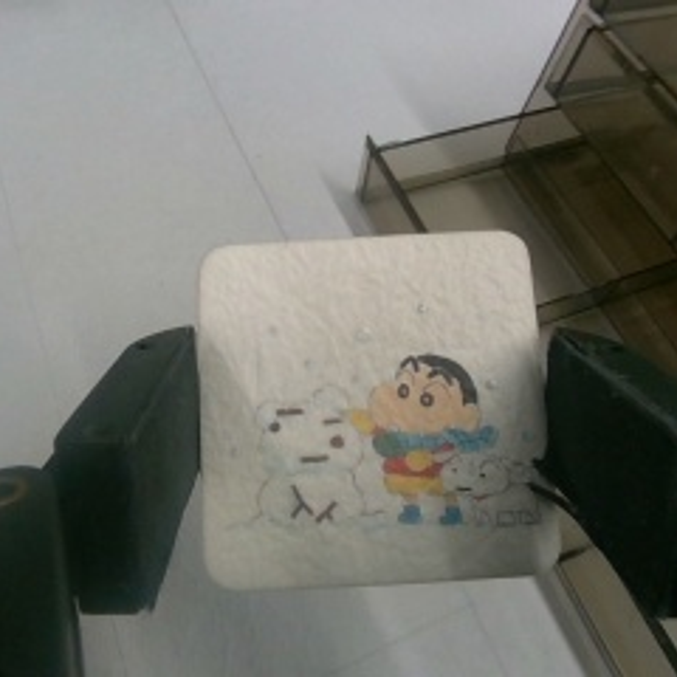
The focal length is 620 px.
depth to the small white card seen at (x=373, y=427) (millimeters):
87
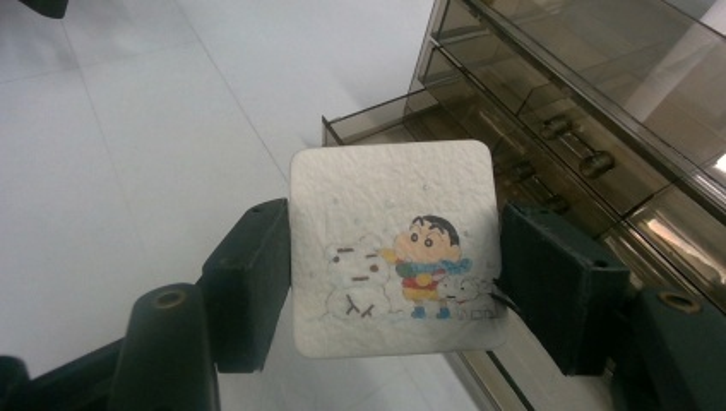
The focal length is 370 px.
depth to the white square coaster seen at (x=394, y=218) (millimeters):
92
